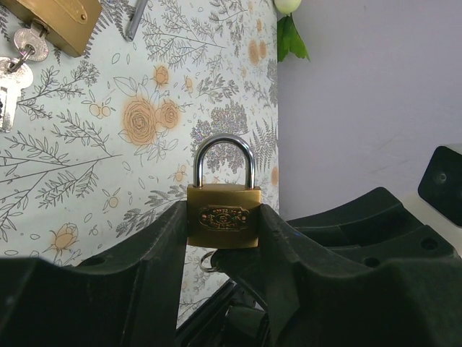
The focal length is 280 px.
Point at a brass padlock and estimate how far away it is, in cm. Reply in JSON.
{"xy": [221, 210], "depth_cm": 13.5}
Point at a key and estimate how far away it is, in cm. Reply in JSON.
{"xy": [15, 81], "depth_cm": 17.1}
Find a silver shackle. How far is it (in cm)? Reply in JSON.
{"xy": [221, 137], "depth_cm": 14.0}
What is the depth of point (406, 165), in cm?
51.0
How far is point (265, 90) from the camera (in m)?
0.511
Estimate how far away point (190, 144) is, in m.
0.329
